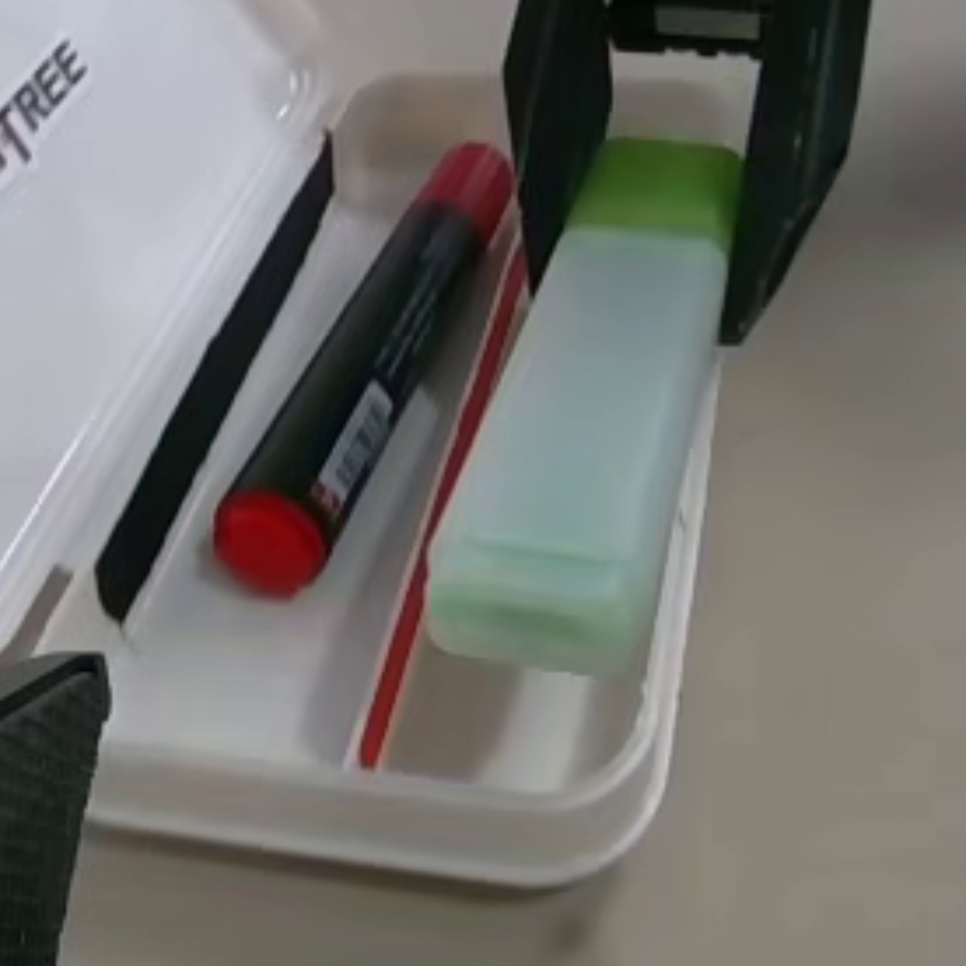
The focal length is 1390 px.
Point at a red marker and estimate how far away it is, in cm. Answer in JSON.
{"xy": [288, 509], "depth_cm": 21.8}
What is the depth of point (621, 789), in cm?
18.6
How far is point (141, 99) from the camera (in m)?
0.261
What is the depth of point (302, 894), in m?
0.191
